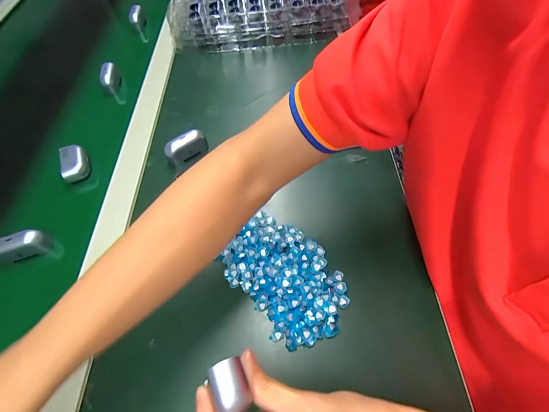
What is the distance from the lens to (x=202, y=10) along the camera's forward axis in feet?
1.836

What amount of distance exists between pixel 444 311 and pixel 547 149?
238 mm

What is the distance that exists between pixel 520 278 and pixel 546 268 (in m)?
0.025

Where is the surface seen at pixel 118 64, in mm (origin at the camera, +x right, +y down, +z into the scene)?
(-667, -607, 1279)

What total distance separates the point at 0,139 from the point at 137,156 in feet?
3.030

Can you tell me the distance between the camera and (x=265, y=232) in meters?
0.354

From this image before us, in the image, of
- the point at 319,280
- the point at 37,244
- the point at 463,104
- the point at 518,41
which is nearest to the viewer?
the point at 518,41

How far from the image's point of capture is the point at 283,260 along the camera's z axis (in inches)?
13.00

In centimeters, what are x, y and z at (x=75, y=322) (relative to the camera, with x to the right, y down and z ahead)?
(-11.9, 7.0, 17.8)

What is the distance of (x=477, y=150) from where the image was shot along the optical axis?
18.6 cm

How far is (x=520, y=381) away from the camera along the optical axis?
247mm

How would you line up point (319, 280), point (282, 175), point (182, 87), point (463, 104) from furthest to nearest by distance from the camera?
point (182, 87)
point (319, 280)
point (282, 175)
point (463, 104)

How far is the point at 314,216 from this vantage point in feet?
1.324

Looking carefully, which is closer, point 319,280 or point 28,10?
point 319,280

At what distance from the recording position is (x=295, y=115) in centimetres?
21.1

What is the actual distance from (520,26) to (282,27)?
47.3cm

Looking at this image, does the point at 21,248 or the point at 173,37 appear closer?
the point at 21,248

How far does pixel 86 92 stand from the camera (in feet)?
3.600

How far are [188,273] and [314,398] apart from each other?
12.1 cm

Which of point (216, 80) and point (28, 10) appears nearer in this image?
point (216, 80)

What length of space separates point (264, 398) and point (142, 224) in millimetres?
145

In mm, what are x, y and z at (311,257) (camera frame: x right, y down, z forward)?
(41, 58, 334)

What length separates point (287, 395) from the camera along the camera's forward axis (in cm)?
19.7
